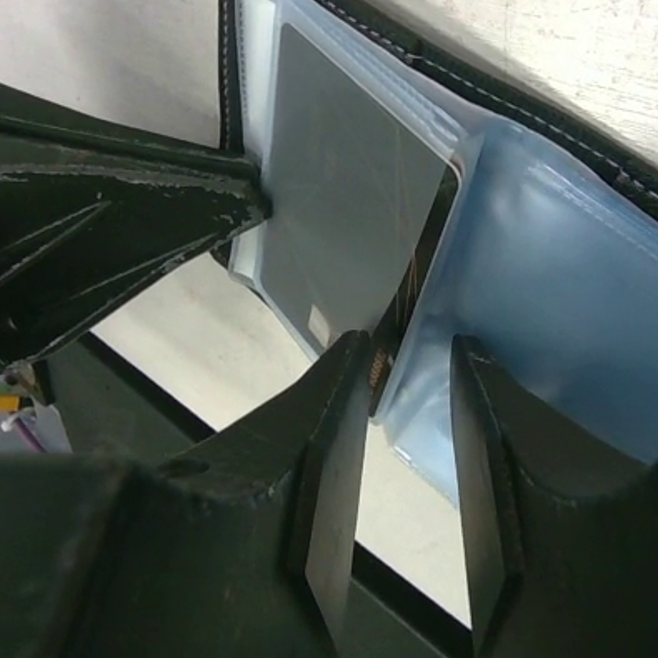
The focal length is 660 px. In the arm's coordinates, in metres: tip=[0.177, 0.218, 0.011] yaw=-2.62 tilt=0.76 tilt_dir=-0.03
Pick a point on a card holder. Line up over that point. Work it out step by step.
Card holder: at (605, 282)
Spot straight below the gripper: (410, 346)
Offset right in the image ~ 0.043 m
Offset up in the image ~ 0.033 m
Image right, in the arm's axes = (cos(yaw), sin(yaw)) = (cos(-2.62), sin(-2.62)) = (-0.867, -0.498)
Image up, in the arm's axes = (-sin(yaw), cos(yaw)) = (0.498, -0.867)
Move = offset right * image right + offset up * image up = 0.043 * (-0.867, -0.498) + 0.033 * (0.498, -0.867) = (-0.021, -0.050) m
New position = tip + move = (0.177, 0.218) + (-0.021, -0.050) = (0.156, 0.168) m
Length of the move = sqrt((-0.021)**2 + (-0.050)**2) = 0.054 m
Lined up before the move (within 0.02 m)? 0.054 >= 0.02, so no
